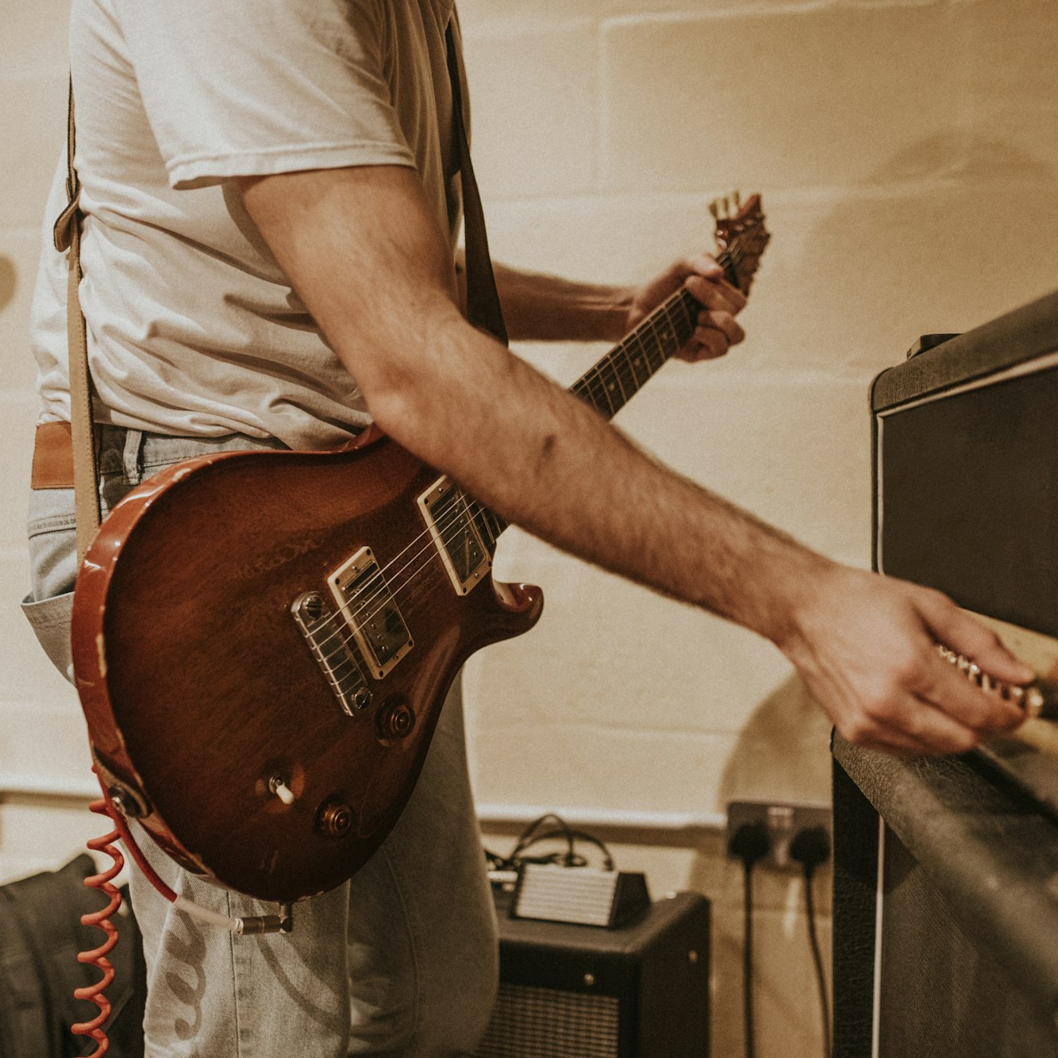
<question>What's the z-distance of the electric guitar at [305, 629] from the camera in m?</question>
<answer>1.07 meters.</answer>
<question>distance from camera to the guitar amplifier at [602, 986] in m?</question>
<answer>1.64 meters.</answer>
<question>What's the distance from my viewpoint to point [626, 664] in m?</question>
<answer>2.09 meters.</answer>
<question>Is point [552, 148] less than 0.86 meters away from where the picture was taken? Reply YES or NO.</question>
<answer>NO.</answer>
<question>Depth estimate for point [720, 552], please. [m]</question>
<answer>0.97 meters.</answer>
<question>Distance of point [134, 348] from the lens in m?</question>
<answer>1.15 meters.</answer>
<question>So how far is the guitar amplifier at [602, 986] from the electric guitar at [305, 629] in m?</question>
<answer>0.83 meters.</answer>
